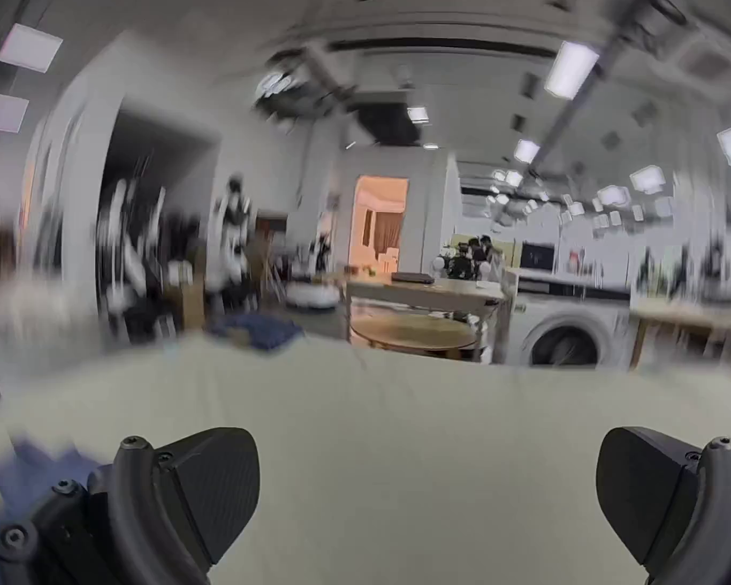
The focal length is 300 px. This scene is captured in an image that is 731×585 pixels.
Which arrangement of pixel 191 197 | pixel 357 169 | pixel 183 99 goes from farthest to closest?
1. pixel 357 169
2. pixel 191 197
3. pixel 183 99

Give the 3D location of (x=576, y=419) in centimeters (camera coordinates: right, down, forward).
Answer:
(43.4, 28.1, 50.5)

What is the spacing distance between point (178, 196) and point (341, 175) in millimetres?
3405

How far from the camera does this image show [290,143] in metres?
5.742

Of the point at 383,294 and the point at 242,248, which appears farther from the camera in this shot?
the point at 242,248

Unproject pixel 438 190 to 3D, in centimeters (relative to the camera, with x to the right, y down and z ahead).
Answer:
(145.7, -212.8, 593.9)

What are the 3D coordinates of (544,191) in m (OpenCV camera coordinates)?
(4.611, -2.669, 6.718)

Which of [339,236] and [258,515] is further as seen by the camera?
[339,236]

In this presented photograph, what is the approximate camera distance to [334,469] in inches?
16.23

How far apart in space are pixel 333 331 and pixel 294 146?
4.507m

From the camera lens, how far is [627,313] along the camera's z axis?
1.027 m

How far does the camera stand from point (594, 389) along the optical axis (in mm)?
630

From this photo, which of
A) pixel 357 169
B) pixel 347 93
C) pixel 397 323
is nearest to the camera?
pixel 397 323

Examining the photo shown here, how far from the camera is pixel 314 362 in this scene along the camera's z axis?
2.747 feet

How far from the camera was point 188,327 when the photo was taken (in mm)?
2695

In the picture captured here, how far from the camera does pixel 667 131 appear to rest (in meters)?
3.877

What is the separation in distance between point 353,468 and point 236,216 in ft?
11.673

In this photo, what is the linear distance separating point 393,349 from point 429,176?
527.0 cm

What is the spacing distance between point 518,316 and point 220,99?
517.5cm

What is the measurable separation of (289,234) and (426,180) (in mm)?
3046

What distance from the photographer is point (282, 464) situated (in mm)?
411

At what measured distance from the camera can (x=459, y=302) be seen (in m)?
1.458

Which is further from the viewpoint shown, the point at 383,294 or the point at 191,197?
the point at 191,197
